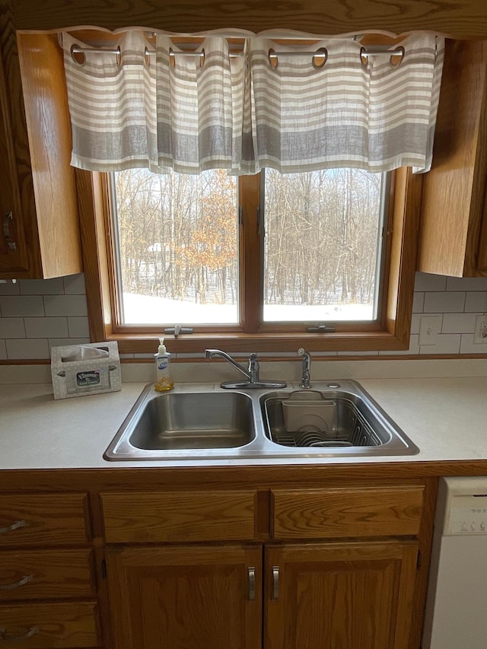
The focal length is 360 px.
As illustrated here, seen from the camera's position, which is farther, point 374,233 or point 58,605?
point 374,233

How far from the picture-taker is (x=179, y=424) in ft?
4.78

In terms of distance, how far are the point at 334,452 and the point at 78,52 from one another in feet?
5.02

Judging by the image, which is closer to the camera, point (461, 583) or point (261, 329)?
point (461, 583)

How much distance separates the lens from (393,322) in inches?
61.3

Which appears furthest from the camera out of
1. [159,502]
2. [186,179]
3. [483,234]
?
[186,179]

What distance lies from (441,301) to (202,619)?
1.44 meters

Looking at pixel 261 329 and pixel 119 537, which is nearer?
pixel 119 537

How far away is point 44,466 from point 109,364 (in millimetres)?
517

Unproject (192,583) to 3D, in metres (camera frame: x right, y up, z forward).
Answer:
(-0.15, -0.75, 1.04)

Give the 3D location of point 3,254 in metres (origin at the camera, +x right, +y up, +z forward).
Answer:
(-0.76, 0.22, 1.13)

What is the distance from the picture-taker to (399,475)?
3.25ft

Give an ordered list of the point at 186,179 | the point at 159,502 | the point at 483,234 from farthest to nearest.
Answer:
the point at 186,179 → the point at 483,234 → the point at 159,502

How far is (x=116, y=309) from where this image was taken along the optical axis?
1613mm

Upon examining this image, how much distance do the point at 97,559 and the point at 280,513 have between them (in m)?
0.54

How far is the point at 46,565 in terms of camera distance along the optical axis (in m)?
1.02

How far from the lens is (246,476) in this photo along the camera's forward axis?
976 millimetres

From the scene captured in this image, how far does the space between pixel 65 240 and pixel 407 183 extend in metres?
1.33

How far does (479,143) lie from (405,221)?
37cm

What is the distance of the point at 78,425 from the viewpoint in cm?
118

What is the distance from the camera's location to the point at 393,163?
1.29 m

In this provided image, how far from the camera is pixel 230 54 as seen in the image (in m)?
1.27

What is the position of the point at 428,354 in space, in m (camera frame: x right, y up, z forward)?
(0.80, -0.13, 1.57)
